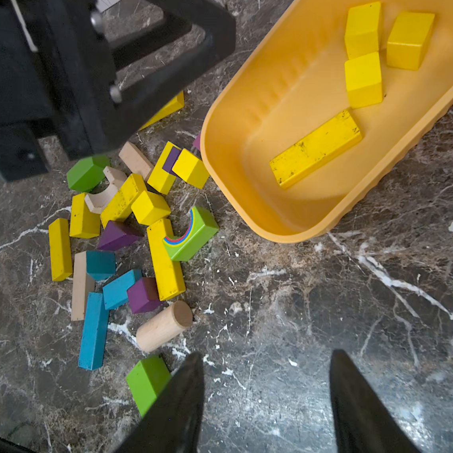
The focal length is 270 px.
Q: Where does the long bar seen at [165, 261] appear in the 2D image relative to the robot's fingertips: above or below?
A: Above.
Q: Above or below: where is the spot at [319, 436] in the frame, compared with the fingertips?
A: Below.
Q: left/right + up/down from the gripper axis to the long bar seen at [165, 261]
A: 124 mm to the left, 106 mm down.
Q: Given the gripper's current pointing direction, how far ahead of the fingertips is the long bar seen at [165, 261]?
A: Approx. 201 mm.
